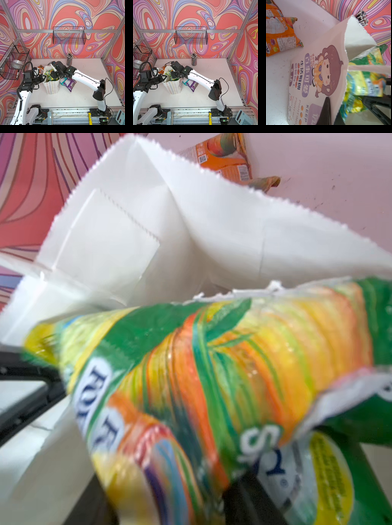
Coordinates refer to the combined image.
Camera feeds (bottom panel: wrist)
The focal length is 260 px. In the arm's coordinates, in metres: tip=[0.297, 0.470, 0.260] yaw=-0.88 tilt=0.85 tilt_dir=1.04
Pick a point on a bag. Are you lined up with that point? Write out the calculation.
Bag: at (153, 222)
Going straight down, the gripper lands at: (164, 457)
Error right in the picture ≈ -0.007 m
Error up in the picture ≈ 0.099 m
Picture right, in the arm's axes = (cos(yaw), sin(yaw)) = (cos(-0.88), sin(-0.88)) = (0.637, -0.771)
Picture up, in the arm's axes = (-sin(yaw), cos(yaw)) = (0.771, 0.637)
Move = error right × picture right + error up × picture up = -0.007 × (0.637, -0.771) + 0.099 × (0.771, 0.637) = (0.072, 0.068) m
Target = tip + move = (0.297, 0.470) + (0.072, 0.068) = (0.369, 0.538) m
Distance to move = √(0.072² + 0.068²) = 0.099 m
Lined up (within 0.02 m)? 0.099 ≥ 0.02, so no
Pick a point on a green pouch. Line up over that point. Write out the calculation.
Green pouch: at (212, 361)
Going straight down, the gripper lands at: (164, 457)
Error right in the picture ≈ 0.024 m
Error up in the picture ≈ 0.029 m
Picture right, in the arm's axes = (cos(yaw), sin(yaw)) = (cos(-0.88), sin(-0.88)) = (0.637, -0.771)
Picture up, in the arm's axes = (-sin(yaw), cos(yaw)) = (0.771, 0.637)
Move = error right × picture right + error up × picture up = 0.024 × (0.637, -0.771) + 0.029 × (0.771, 0.637) = (0.038, 0.000) m
Target = tip + move = (0.297, 0.470) + (0.038, 0.000) = (0.335, 0.470) m
Distance to move = √(0.038² + 0.000²) = 0.038 m
Already lined up (within 0.02 m)? 0.038 ≥ 0.02, so no
